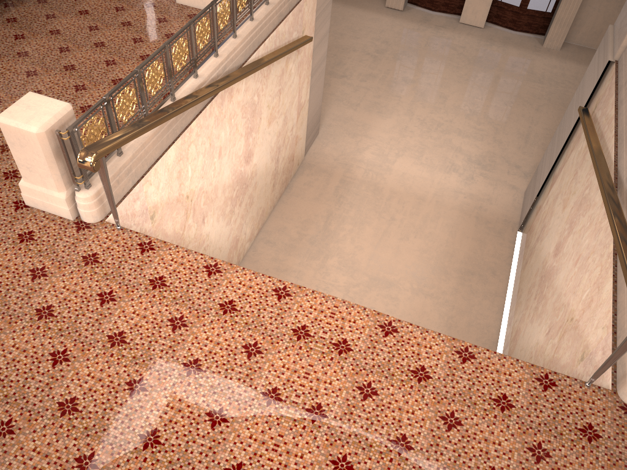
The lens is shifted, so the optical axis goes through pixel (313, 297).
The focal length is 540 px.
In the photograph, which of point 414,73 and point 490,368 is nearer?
point 490,368

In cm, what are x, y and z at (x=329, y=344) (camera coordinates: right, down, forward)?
(11, 34, 377)

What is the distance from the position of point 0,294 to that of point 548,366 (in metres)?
4.77

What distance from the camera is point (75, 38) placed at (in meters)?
5.97

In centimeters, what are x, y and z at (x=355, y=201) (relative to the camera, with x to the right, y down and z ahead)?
(71, -161, 913)

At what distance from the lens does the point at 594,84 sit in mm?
6959

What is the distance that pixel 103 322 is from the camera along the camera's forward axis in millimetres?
3734

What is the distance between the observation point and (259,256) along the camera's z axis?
8202 mm

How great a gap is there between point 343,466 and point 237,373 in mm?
915

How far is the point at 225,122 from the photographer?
234 inches

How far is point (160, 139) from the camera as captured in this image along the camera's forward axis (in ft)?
15.7

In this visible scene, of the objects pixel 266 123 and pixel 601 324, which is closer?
pixel 601 324

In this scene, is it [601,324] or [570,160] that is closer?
[601,324]

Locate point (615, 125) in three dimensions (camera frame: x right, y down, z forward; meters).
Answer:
(3.23, -1.83, 5.76)

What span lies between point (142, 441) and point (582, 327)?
3712mm

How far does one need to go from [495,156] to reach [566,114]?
2.09 m

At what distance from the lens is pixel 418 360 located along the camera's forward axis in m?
3.74

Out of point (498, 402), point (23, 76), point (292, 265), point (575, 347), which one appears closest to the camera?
point (498, 402)

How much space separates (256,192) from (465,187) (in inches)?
157

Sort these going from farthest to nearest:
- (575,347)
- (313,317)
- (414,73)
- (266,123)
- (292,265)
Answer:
(414,73)
(292,265)
(266,123)
(575,347)
(313,317)

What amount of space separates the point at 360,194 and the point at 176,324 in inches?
239

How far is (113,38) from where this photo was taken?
6.04 metres

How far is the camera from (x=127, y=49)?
19.4 ft
